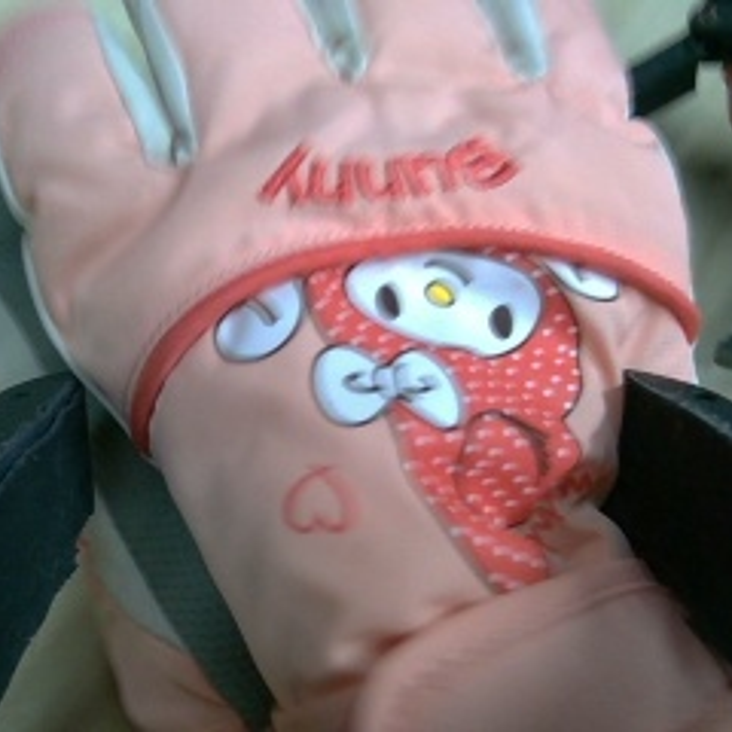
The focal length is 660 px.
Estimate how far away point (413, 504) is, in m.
0.079
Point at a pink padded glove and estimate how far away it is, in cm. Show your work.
Pixel: (349, 199)
Opposite edges: (118, 412), (696, 318)
Size in the image = √((696 − 118)² + (412 − 318)²) = 586 px
Physical size ≈ 8.4 cm
Depth = focal length × physical size / size in the image = 660 × 8.4 / 586 = 9.5 cm
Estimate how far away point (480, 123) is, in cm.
9.5
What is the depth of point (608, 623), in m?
0.076
